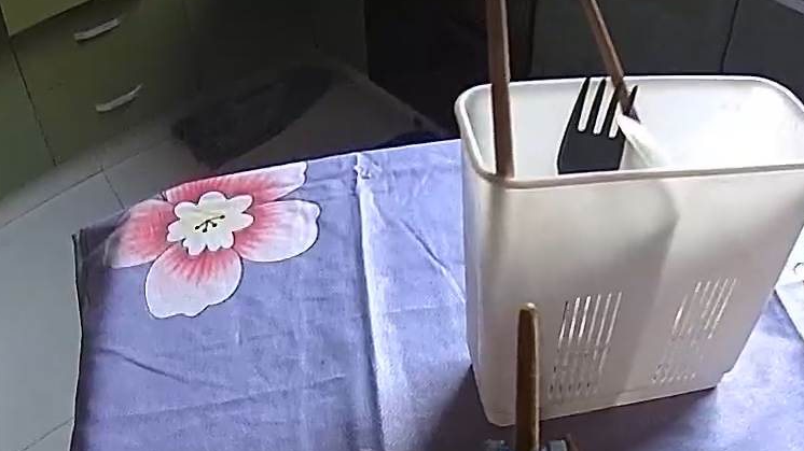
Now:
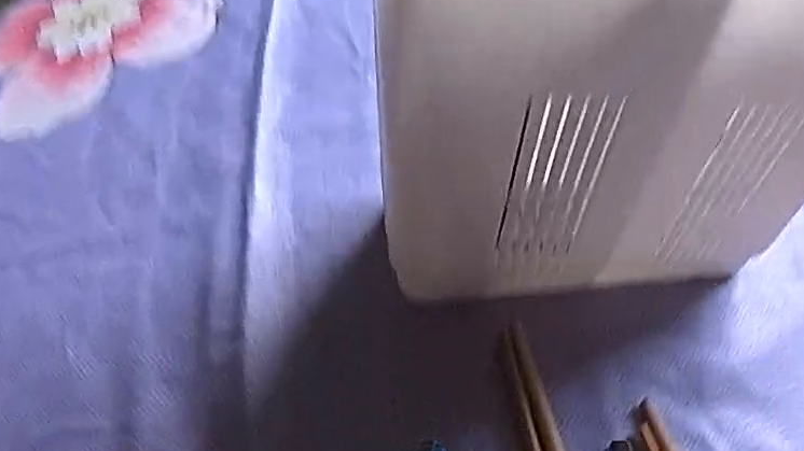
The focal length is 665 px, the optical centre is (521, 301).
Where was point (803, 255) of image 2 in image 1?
[765, 367]
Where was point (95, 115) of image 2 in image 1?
[235, 303]
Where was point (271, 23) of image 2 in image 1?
[362, 231]
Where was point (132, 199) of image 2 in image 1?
[281, 366]
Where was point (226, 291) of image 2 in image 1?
[367, 427]
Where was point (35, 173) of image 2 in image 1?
[194, 346]
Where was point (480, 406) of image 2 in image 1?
out of view
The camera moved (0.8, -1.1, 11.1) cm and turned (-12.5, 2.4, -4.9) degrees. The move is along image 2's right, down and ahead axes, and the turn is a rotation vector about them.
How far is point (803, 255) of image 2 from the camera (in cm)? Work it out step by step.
Same point in image 1: (765, 367)
Lens distortion: too large to triangulate
Depth by eye ≈ 25.9 cm
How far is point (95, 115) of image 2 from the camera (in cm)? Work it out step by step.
Same point in image 1: (235, 303)
Lens distortion: too large to triangulate
Depth by eye ≈ 24.4 cm
